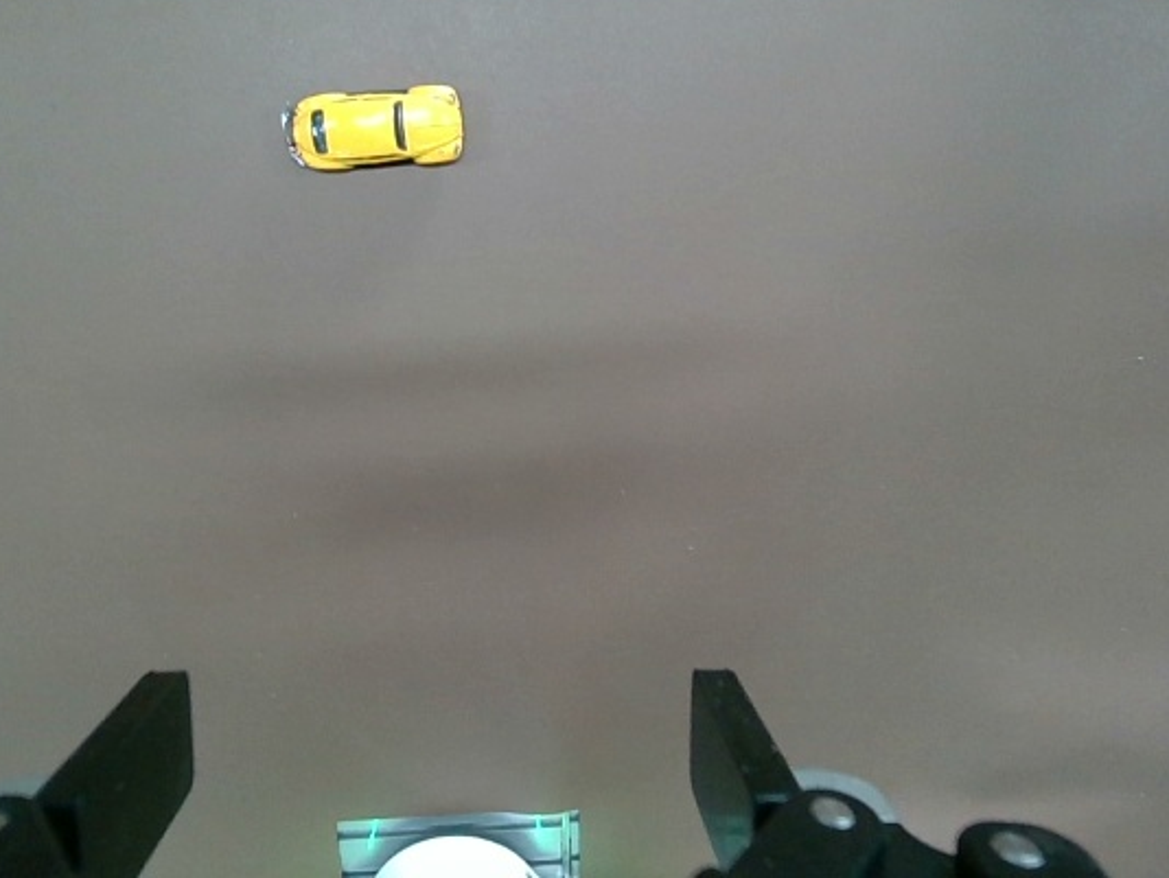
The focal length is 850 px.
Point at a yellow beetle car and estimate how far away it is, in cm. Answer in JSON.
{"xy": [338, 132], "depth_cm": 51.6}
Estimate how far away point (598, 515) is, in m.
0.62
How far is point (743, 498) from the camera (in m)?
0.62
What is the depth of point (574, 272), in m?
0.57
